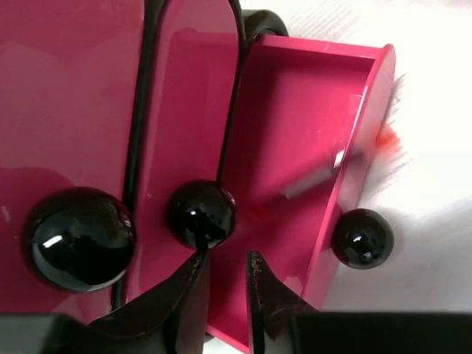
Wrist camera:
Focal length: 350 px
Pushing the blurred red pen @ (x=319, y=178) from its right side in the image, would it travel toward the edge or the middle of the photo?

The middle

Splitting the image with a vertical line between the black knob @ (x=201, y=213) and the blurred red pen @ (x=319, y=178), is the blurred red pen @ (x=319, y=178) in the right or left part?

Right

